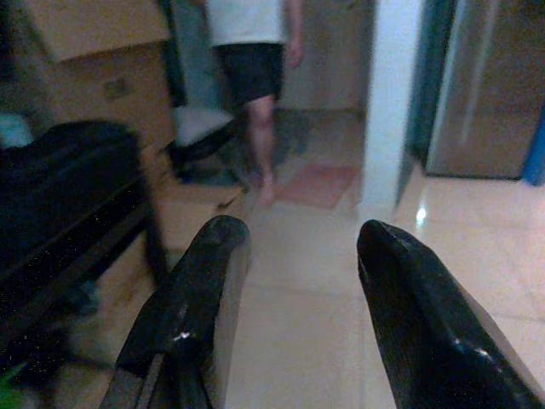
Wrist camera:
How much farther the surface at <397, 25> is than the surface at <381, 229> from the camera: 99.6 cm.
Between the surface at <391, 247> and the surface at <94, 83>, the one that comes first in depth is the surface at <391, 247>.
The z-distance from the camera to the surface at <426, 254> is 7.5 cm.
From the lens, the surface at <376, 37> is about 112.3 cm away.
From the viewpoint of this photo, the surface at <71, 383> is 78.0 cm away.
